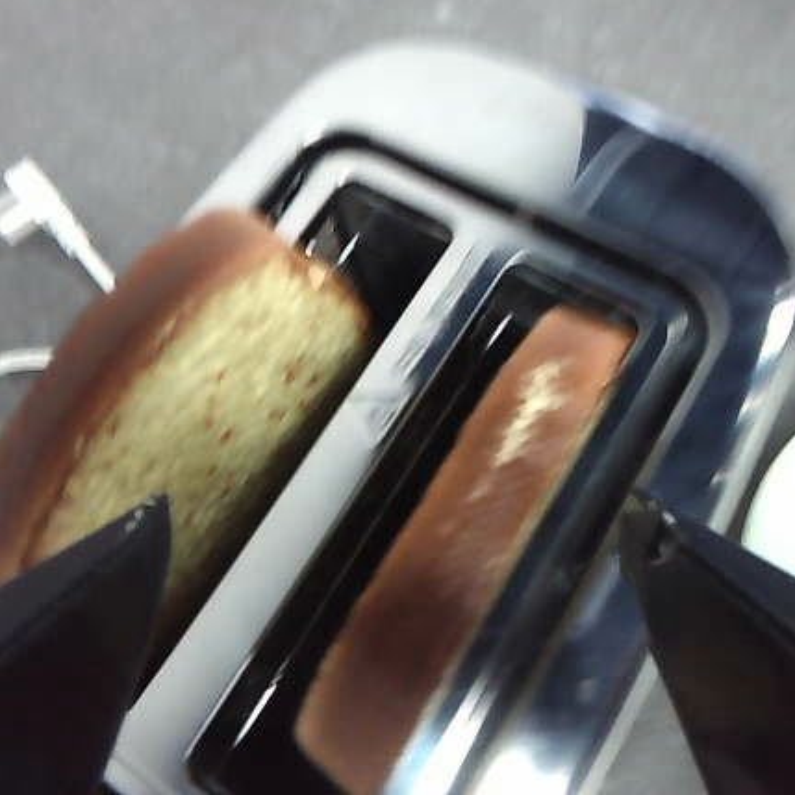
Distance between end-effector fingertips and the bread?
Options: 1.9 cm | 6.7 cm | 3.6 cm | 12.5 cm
1.9 cm
